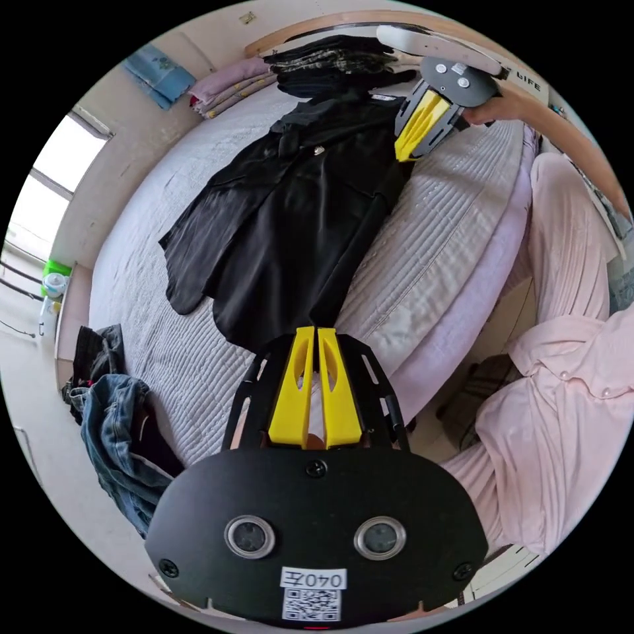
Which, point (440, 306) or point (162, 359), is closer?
point (440, 306)

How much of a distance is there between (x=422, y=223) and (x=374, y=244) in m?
0.07

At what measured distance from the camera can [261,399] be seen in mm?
74

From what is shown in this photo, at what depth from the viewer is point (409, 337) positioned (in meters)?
0.19

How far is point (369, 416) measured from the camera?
68 millimetres

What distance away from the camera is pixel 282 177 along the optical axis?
26.1cm

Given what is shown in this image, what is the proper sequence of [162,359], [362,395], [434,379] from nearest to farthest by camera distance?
[362,395] → [434,379] → [162,359]

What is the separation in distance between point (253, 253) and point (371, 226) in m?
0.16

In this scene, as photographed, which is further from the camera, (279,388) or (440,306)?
(440,306)

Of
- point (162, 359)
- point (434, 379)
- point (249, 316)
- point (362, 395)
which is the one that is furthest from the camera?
point (162, 359)

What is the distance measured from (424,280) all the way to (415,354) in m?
0.09

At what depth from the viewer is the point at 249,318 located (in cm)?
22.9

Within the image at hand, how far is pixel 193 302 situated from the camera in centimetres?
27.3

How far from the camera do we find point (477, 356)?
60.9 cm

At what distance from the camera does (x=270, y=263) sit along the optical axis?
0.23 metres

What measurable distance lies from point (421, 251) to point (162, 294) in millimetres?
496

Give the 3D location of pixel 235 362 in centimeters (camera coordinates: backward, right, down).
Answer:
(-23.1, -11.5, 5.4)

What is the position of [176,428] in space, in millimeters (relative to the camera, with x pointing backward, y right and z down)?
(-248, -269, 195)

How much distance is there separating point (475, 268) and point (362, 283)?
0.15m

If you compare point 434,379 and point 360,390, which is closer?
point 360,390

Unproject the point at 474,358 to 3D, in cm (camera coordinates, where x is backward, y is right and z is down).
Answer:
(-61.3, 64.4, 14.8)

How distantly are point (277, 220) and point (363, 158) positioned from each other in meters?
0.18

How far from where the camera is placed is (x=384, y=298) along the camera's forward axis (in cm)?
20.2
